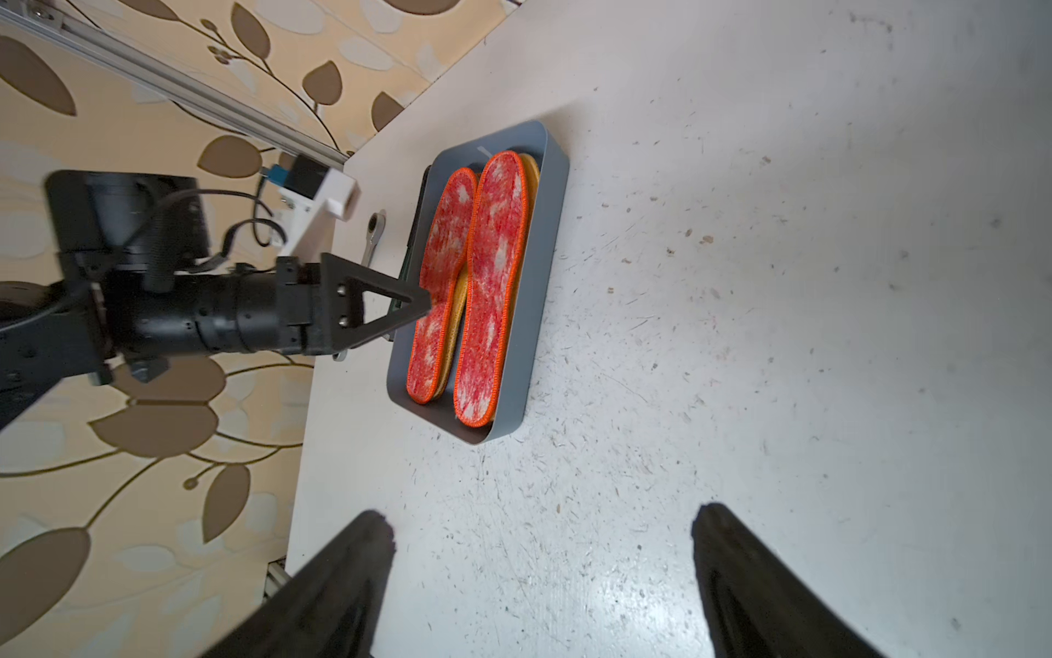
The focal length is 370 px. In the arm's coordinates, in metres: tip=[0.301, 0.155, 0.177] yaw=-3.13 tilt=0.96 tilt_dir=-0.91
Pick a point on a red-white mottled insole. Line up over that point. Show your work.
Red-white mottled insole: pixel (447, 238)
Spot straight below the gripper: (721, 471)
Offset right in the image ≈ -0.240 m
Offset up in the image ≈ 0.201 m
Image right, in the arm's axes = (cos(yaw), sin(yaw)) = (cos(-3.13), sin(-3.13)) = (-1.000, -0.012)
Image up, in the arm's axes = (-sin(yaw), cos(yaw)) = (0.012, -1.000)
Move = offset right × image right + offset up × image up = -0.240 × (-1.000, -0.012) + 0.201 × (0.012, -1.000) = (0.242, -0.198) m
New position = tip + move = (0.301, 0.155) + (0.242, -0.198) = (0.543, -0.043) m
Distance to move = √(0.242² + (-0.198)²) = 0.313 m
Lined up before the move (within 0.02 m)? 0.313 ≥ 0.02, so no
